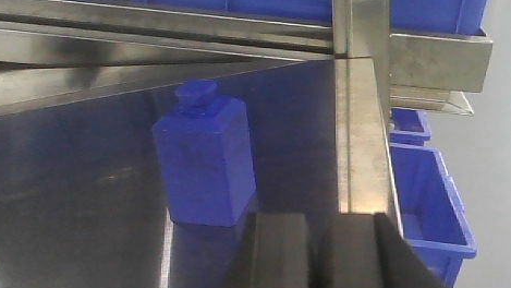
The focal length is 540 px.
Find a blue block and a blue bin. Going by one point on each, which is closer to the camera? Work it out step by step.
Blue block: pixel (203, 136), depth ≈ 31.4 cm
Blue bin: pixel (438, 232), depth ≈ 109.6 cm
Depths: 31.4 < 109.6
Closer: blue block
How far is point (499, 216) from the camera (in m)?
1.507
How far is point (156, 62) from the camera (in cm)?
61.8
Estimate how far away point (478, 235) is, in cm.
144.4
